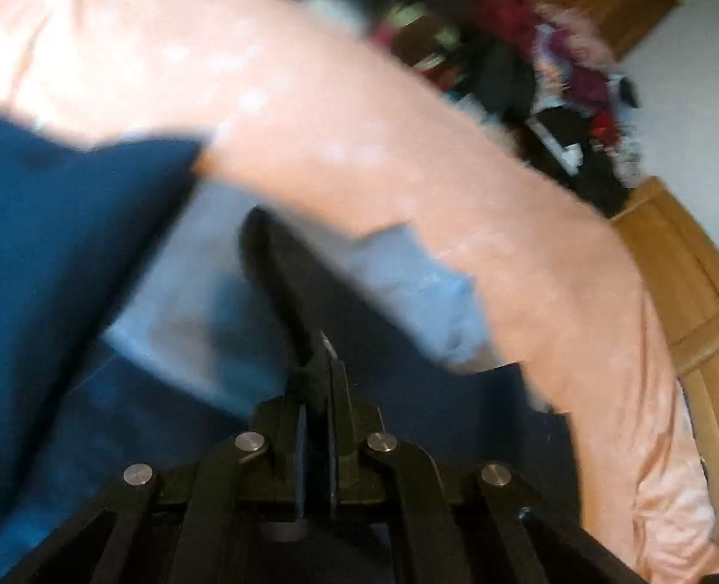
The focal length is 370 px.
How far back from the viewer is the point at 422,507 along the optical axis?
5.9 centimetres

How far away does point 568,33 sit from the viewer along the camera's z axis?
48.28 inches

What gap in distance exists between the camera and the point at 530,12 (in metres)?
1.168

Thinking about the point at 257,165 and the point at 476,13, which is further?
the point at 476,13

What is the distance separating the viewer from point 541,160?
1286mm

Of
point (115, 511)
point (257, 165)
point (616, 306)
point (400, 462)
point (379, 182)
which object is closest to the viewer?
point (115, 511)

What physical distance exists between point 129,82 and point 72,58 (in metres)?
0.065

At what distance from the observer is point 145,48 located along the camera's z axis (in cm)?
26.3

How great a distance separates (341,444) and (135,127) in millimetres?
265

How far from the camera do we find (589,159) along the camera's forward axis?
49.81 inches

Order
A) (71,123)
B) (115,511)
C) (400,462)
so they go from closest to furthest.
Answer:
(115,511) → (400,462) → (71,123)

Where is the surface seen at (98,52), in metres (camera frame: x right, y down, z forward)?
(-0.234, -0.222, 0.218)

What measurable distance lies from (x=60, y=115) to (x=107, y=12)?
0.224m

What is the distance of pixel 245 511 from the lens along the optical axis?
6.2 cm

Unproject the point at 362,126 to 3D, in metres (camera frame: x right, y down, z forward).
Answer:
(0.008, -0.229, 0.472)

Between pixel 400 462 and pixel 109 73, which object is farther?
pixel 109 73

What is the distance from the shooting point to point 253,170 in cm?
28.3

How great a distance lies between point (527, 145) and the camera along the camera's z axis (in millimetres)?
1303

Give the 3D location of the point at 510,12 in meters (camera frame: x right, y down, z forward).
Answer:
(0.686, -1.166, 1.120)

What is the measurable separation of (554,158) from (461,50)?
1.873 ft

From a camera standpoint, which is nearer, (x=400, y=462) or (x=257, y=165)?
(x=400, y=462)
